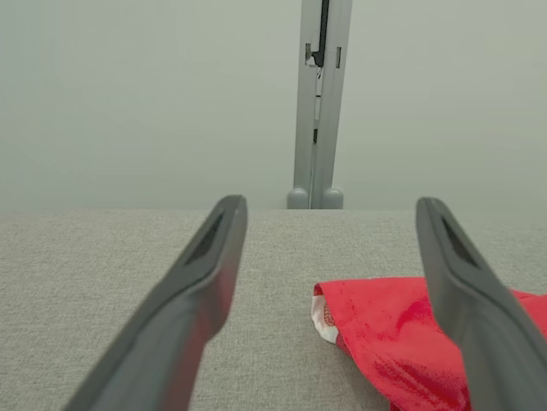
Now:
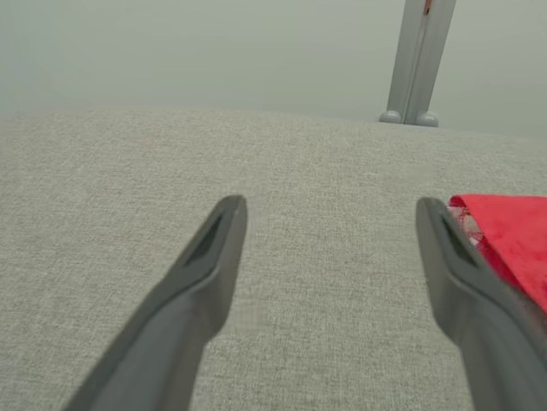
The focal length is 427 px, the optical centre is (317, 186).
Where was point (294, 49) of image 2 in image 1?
[197, 141]
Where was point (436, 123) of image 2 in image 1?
[339, 197]
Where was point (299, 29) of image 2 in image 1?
[200, 122]
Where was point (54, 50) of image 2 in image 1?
out of view
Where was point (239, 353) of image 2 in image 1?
out of view
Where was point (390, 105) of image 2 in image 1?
[296, 184]
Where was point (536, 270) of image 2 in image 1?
[371, 350]
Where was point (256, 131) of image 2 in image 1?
[144, 236]
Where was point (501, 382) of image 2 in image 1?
on the gripper
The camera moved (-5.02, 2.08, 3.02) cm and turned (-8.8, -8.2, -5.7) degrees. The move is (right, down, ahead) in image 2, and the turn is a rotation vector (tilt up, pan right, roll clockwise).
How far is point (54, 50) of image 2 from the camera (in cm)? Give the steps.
In image 1: out of view, so can't triangulate
Depth by eye ≈ 71.1 cm
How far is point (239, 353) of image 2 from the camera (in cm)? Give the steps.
In image 1: out of view, so can't triangulate
Depth by eye ≈ 20.2 cm
